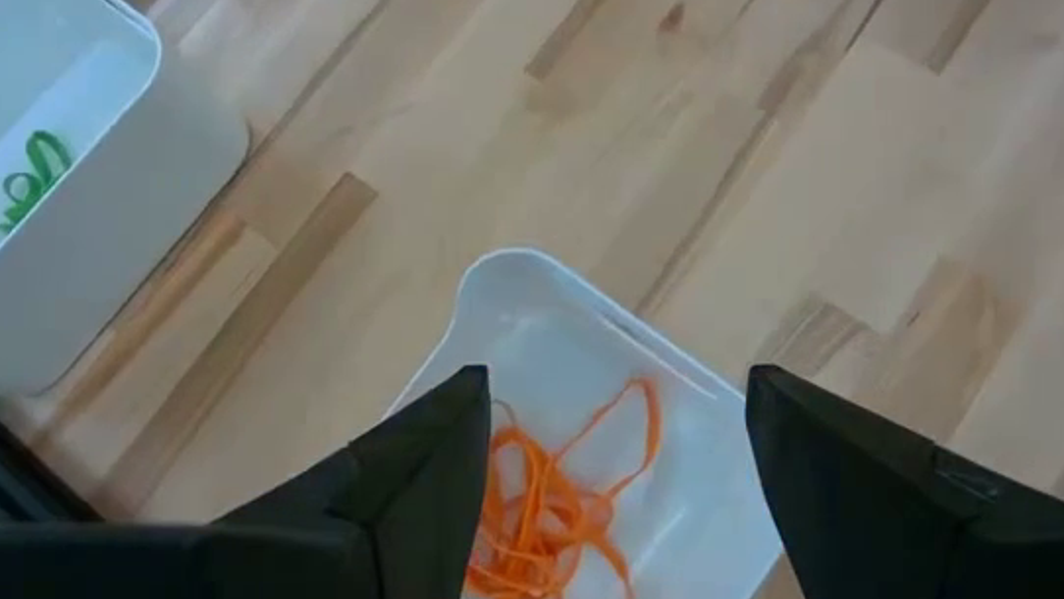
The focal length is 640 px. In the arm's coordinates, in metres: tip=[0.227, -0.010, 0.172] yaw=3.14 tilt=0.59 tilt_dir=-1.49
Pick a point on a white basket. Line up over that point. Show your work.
White basket: at (50, 61)
Going straight down, the gripper lands at: (610, 419)
Gap right in the picture ≈ -0.303 m
Gap up in the picture ≈ 0.194 m
Picture right, in the arm's axes = (cos(yaw), sin(yaw)) = (cos(3.14), sin(3.14)) = (-1.000, 0.002)
Picture up, in the arm's axes = (-sin(yaw), cos(yaw)) = (-0.002, -1.000)
Move = gap right · picture right + gap up · picture up = -0.303 · (-1.000, 0.002) + 0.194 · (-0.002, -1.000) = (0.303, -0.195) m
Target = tip + move = (0.227, -0.010) + (0.303, -0.195) = (0.530, -0.205) m
Distance to move = √(0.303² + (-0.195)²) = 0.360 m
Already lined up (within 0.02 m)? 0.360 ≥ 0.02, so no
